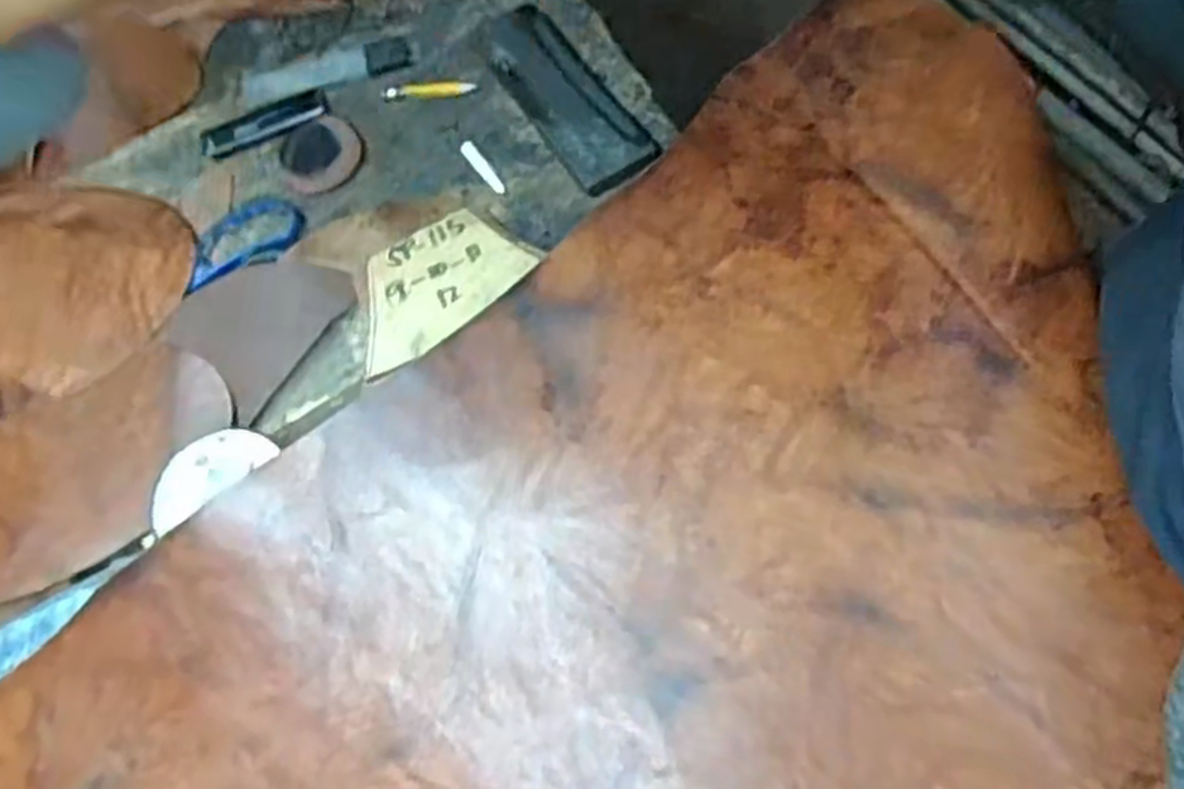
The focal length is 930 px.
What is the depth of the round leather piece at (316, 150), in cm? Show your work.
Edges: (283, 178), (362, 139)
Actual span ≈ 5.7 cm
Span in the image = √((362 − 283)² + (178 − 139)²) = 88 px
Depth = focal length × actual span / span in the image = 930 × 5.7 / 88 = 60.2 cm
